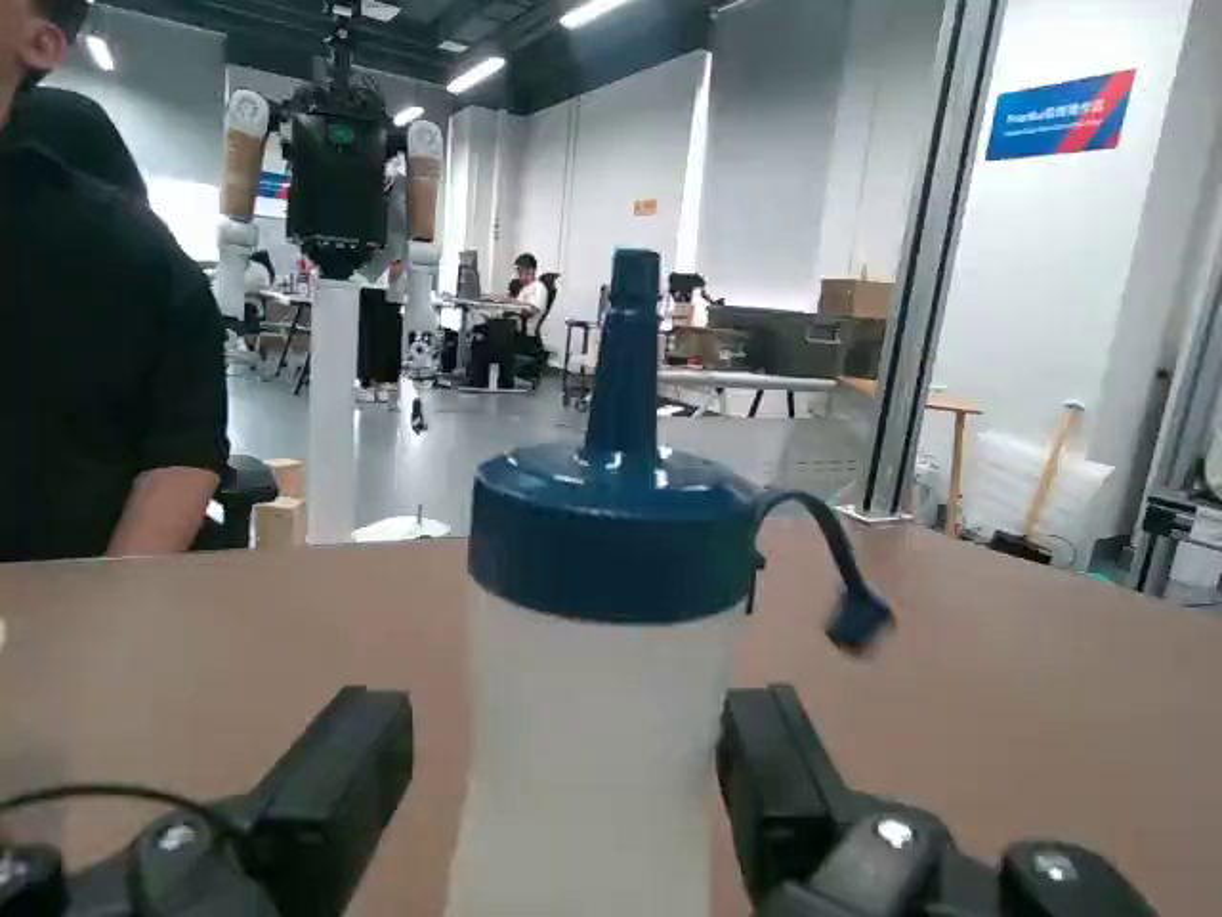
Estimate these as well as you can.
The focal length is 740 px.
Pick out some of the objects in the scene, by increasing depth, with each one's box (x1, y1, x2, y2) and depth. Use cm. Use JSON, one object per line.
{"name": "black office chair", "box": [21, 88, 279, 550], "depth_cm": 96.4}
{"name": "cardboard box", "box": [254, 497, 307, 550], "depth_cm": 176.2}
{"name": "white desk", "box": [659, 367, 838, 418], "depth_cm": 236.3}
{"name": "cardboard box", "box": [668, 327, 747, 369], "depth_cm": 253.9}
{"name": "cardboard box", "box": [817, 279, 894, 319], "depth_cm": 283.8}
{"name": "blue wall sign", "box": [987, 69, 1136, 160], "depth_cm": 300.7}
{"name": "white desk", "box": [437, 296, 533, 394], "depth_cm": 617.7}
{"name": "black office chair", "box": [516, 273, 561, 388], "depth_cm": 633.6}

